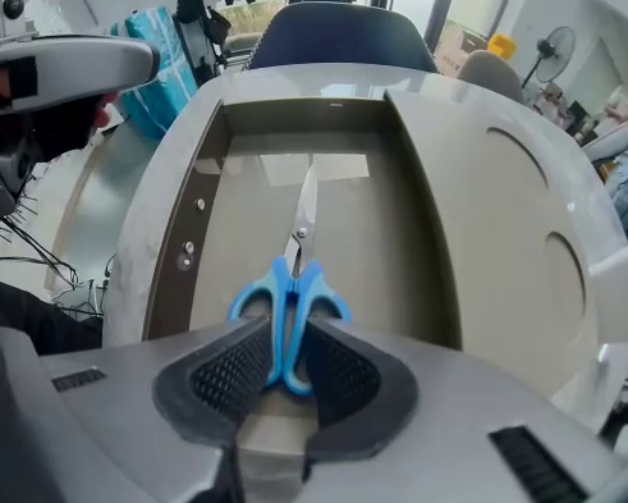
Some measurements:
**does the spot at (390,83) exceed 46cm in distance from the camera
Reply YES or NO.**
NO

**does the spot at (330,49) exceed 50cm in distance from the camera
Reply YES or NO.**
NO

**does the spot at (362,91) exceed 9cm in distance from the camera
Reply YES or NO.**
YES

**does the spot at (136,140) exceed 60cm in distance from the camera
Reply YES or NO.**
YES

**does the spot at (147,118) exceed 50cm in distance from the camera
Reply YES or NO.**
YES

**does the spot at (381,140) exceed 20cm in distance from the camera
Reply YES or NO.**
NO

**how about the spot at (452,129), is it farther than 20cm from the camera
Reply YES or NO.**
NO

